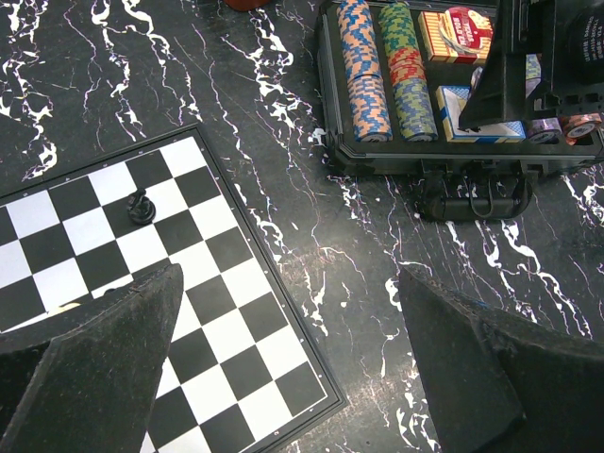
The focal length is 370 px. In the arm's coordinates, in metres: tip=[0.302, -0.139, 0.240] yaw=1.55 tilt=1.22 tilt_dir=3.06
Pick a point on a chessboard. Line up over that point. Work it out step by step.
Chessboard: pixel (246, 384)
Going straight down, the gripper lands at: (251, 323)
Offset right in the image ≈ -0.002 m
Offset up in the image ≈ -0.052 m
Image right, in the arm's axes = (cos(yaw), sin(yaw)) = (cos(1.55), sin(1.55)) = (0.021, 1.000)
Image up, in the arm's axes = (-sin(yaw), cos(yaw)) = (-1.000, 0.021)
Move = offset right × image right + offset up × image up = -0.002 × (0.021, 1.000) + (-0.052) × (-1.000, 0.021) = (0.052, -0.003) m
Target = tip + move = (0.302, -0.139) + (0.052, -0.003) = (0.354, -0.142) m
Length of the move = √(0.052² + (-0.003)²) = 0.052 m
Lined up before moving (within 0.02 m)? 0.052 ≥ 0.02, so no
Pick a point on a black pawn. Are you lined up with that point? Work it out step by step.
Black pawn: pixel (142, 208)
Going straight down, the gripper lands at: (251, 323)
Offset right in the image ≈ -0.106 m
Offset up in the image ≈ 0.097 m
Image right, in the arm's axes = (cos(yaw), sin(yaw)) = (cos(1.55), sin(1.55)) = (0.021, 1.000)
Image up, in the arm's axes = (-sin(yaw), cos(yaw)) = (-1.000, 0.021)
Move = offset right × image right + offset up × image up = -0.106 × (0.021, 1.000) + 0.097 × (-1.000, 0.021) = (-0.099, -0.104) m
Target = tip + move = (0.302, -0.139) + (-0.099, -0.104) = (0.203, -0.243) m
Length of the move = √((-0.099)² + (-0.104)²) = 0.144 m
Lined up (within 0.02 m)? 0.144 ≥ 0.02, so no
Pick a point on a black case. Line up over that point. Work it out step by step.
Black case: pixel (437, 160)
Going straight down, the gripper lands at: (251, 323)
Offset right in the image ≈ 0.184 m
Offset up in the image ≈ 0.168 m
Image right, in the arm's axes = (cos(yaw), sin(yaw)) = (cos(1.55), sin(1.55)) = (0.021, 1.000)
Image up, in the arm's axes = (-sin(yaw), cos(yaw)) = (-1.000, 0.021)
Move = offset right × image right + offset up × image up = 0.184 × (0.021, 1.000) + 0.168 × (-1.000, 0.021) = (-0.164, 0.188) m
Target = tip + move = (0.302, -0.139) + (-0.164, 0.188) = (0.138, 0.049) m
Length of the move = √((-0.164)² + 0.188²) = 0.249 m
Lined up before moving (within 0.02 m)? 0.249 ≥ 0.02, so no
